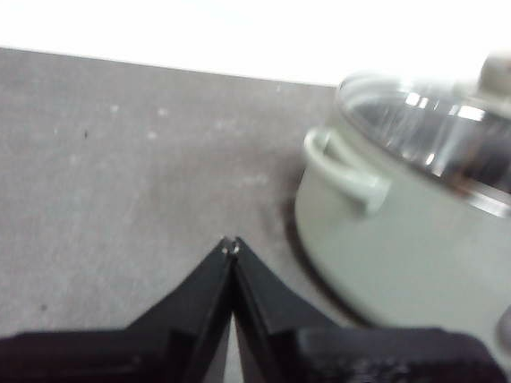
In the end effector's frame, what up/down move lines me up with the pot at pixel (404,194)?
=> 33 mm down
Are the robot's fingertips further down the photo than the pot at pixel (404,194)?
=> yes
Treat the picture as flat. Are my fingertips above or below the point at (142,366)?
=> above
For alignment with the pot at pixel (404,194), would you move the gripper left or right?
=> right
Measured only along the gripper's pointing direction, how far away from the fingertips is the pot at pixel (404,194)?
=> roughly 118 mm
